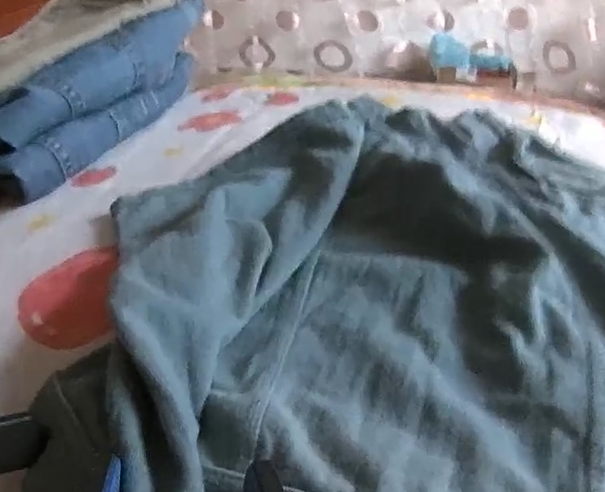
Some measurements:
Q: is the point at column 255, row 73 closer than 110 centimetres to the camera
Yes or no?
A: no
Q: camera to the point at column 558, row 73 longer than camera to the point at column 147, row 64? Yes or no?
A: yes
Q: From the camera, how far is the point at column 549, row 434?
A: approximately 13.3 centimetres
Q: closer one? the point at column 326, row 227 / the point at column 51, row 74
A: the point at column 326, row 227
